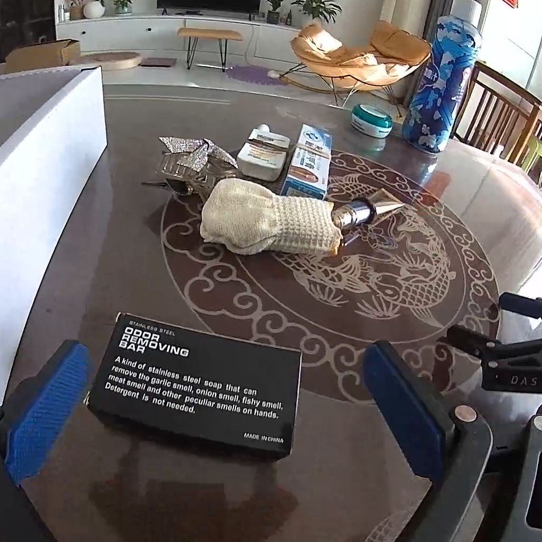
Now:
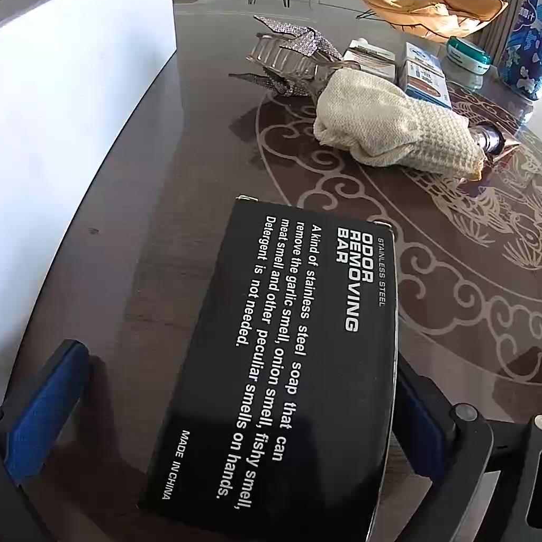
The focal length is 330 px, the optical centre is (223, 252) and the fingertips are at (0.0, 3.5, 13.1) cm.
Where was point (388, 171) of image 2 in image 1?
[258, 255]
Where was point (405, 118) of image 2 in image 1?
[266, 219]
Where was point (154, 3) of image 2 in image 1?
[86, 117]
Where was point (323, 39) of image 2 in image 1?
[215, 149]
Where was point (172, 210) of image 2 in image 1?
[100, 295]
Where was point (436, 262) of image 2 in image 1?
[287, 323]
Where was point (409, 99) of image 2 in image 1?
[276, 197]
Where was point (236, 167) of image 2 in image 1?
[145, 260]
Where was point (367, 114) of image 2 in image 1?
[236, 218]
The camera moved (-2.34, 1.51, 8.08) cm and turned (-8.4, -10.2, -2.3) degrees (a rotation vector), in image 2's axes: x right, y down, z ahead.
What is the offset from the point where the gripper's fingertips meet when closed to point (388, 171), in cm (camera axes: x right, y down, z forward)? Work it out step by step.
In image 1: (258, 255)
Lens distortion: too large to triangulate
Depth by eye ≈ 18.1 cm
Right of the camera ≈ 10.1 cm
Down from the camera ≈ -5.0 cm
From the fingertips = (right, down, depth) - fingertips = (10.1, -5.0, 18.1) - (0.0, 3.5, 13.1) = (10.1, -8.5, 5.0) cm
Between the fingers? no
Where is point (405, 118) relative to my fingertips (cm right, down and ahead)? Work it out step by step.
In image 1: (266, 219)
Lens distortion: too large to triangulate
Depth by eye ≈ 15.1 cm
Right of the camera ≈ 10.0 cm
Down from the camera ≈ -7.4 cm
From the fingertips = (right, down, depth) - fingertips = (10.0, -7.4, 15.1) - (0.0, 3.5, 13.1) = (10.0, -10.9, 2.0) cm
Between the fingers? no
